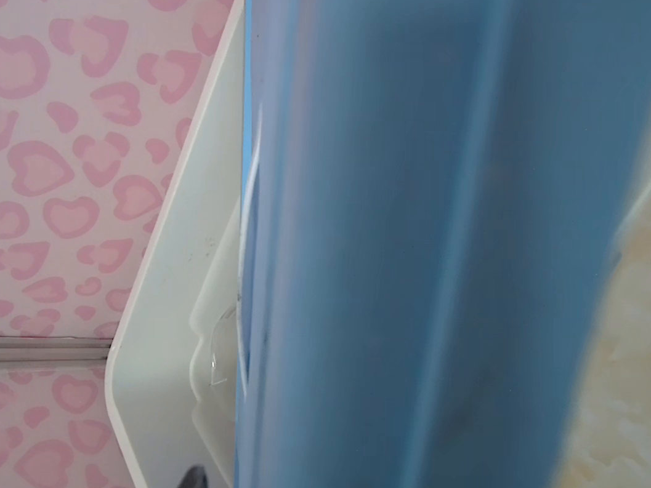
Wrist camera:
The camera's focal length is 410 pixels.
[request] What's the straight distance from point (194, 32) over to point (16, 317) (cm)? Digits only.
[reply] 47.9
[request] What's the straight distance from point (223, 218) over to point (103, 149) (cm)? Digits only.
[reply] 30.4
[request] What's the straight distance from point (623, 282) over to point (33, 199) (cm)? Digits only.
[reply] 60.4
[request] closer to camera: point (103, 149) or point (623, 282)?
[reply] point (623, 282)
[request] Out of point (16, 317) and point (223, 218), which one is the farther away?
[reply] point (16, 317)
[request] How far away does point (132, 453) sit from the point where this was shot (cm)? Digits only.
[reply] 25.2
